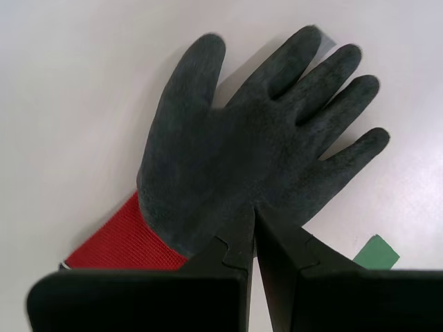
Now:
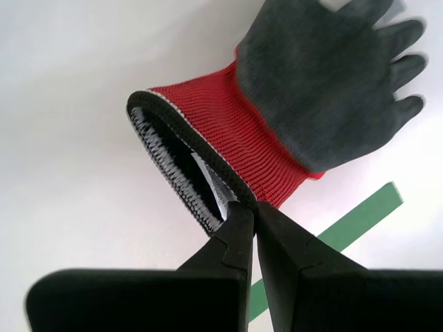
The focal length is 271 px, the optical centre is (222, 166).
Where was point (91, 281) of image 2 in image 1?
on the gripper
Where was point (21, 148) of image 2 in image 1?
out of view
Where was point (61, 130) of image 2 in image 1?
out of view
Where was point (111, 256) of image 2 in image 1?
out of view
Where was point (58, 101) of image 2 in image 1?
out of view
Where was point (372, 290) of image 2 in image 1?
on the gripper
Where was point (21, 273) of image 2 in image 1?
out of view
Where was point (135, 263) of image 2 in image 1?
out of view
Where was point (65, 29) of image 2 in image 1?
out of view
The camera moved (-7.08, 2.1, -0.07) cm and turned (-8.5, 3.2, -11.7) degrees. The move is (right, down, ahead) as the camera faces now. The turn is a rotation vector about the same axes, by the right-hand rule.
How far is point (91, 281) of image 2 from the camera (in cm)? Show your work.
Same point in image 1: it moves with the camera, so can't triangulate
Estimated depth ≈ 3.3 cm
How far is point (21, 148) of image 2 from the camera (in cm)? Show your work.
Same point in image 1: out of view, so can't triangulate
Estimated depth ≈ 18.9 cm
